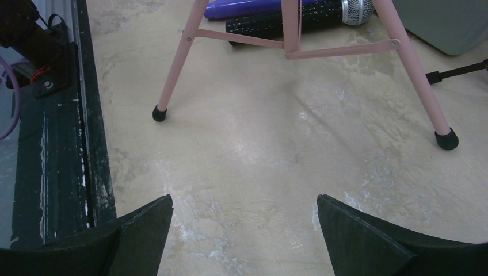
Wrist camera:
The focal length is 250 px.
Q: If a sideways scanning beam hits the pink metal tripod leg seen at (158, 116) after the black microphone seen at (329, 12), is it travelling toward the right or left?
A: left
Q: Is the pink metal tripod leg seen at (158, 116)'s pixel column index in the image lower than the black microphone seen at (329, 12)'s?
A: yes
